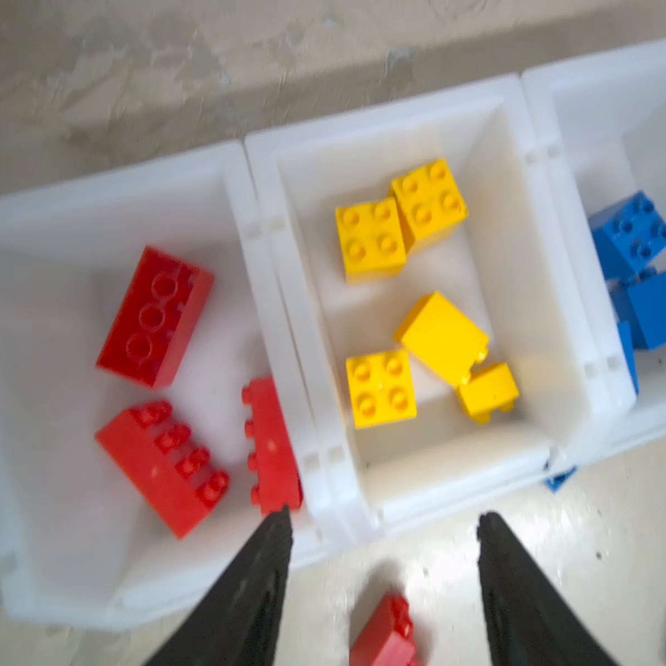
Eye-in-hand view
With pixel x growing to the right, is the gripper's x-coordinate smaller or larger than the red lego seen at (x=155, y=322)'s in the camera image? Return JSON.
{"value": "larger"}
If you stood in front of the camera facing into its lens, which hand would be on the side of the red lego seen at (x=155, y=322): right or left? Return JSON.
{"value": "right"}
